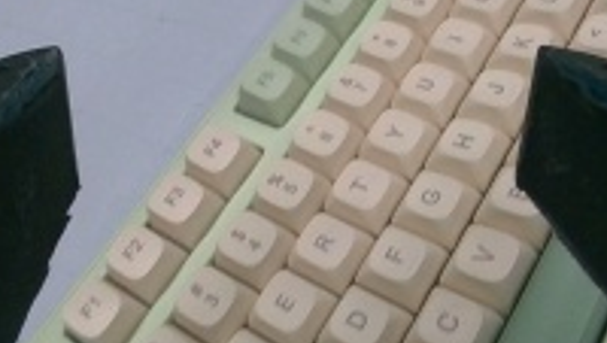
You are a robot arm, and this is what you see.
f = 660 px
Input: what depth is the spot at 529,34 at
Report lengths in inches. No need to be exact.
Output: About 8 inches.
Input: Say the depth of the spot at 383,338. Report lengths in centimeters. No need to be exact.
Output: About 16 centimeters.
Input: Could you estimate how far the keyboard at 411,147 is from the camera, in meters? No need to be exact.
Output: About 0.18 meters.
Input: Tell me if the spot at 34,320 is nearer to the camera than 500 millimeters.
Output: Yes.
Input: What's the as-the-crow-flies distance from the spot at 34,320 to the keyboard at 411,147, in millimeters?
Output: About 146 millimeters.
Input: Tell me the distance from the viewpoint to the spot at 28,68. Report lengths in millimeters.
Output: About 96 millimeters.
